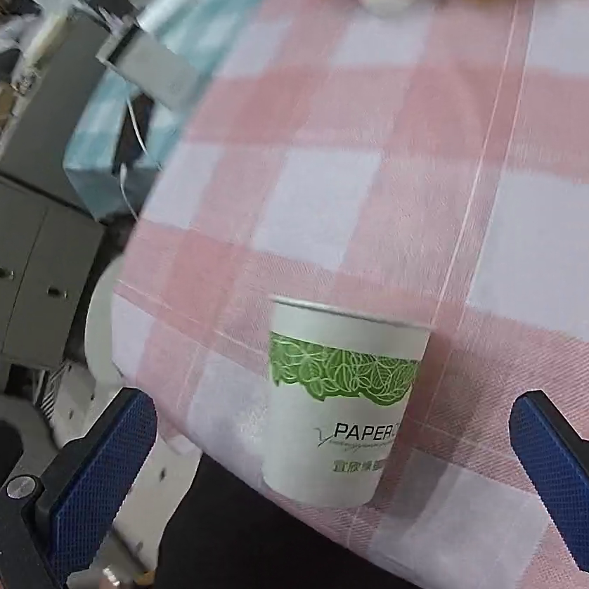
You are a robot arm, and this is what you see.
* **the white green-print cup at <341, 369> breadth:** 5.6 centimeters
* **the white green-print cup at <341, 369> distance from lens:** 16.1 centimeters
